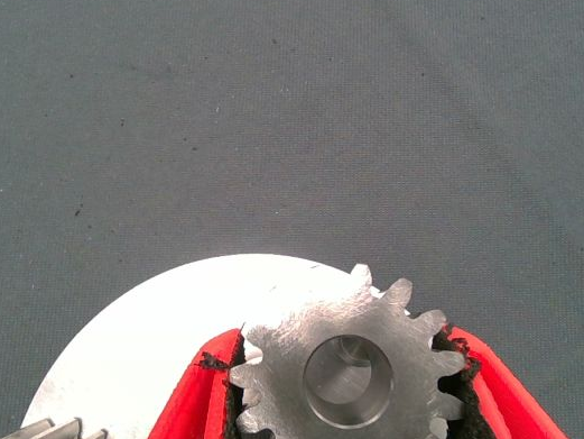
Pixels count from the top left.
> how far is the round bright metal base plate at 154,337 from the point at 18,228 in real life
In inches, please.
Roughly 2.2 inches.
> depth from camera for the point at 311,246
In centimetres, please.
Roughly 13.7 centimetres.
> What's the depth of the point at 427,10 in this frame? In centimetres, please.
Roughly 15.1 centimetres.
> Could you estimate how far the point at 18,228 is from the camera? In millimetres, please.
Roughly 137 millimetres.
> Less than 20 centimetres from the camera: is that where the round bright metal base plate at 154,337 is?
Yes.
